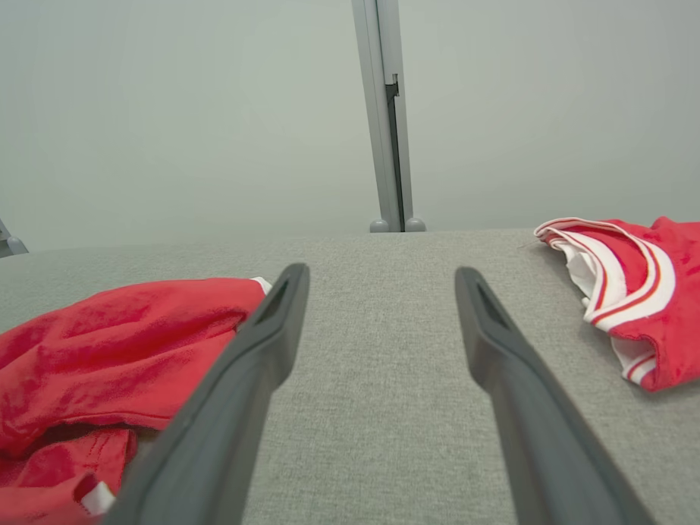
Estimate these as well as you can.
**which one is more distant pixel (557, 106) or pixel (610, 279)
A) pixel (557, 106)
B) pixel (610, 279)**
A

**I'd like the distance from the camera to the garment @ (54, 366).
A) 46.8 centimetres
B) 100.8 centimetres
C) 21.7 centimetres
D) 10.1 centimetres**
C

**Looking at this photo, is pixel (290, 458) or pixel (643, 49) farther from where the picture was taken?
A) pixel (290, 458)
B) pixel (643, 49)**
B

**Depth estimate for pixel (142, 364), please.
A) 14.6 centimetres
B) 32.9 centimetres
C) 9.7 centimetres
D) 21.9 centimetres**
D

**How far away does pixel (115, 275) sit from the point where this was shot?
A) 120.2 centimetres
B) 200.6 centimetres
C) 43.2 centimetres
D) 72.0 centimetres**
C

**Looking at this photo, what's the depth of pixel (361, 457)?
A) 19.6 centimetres
B) 11.1 centimetres**
A

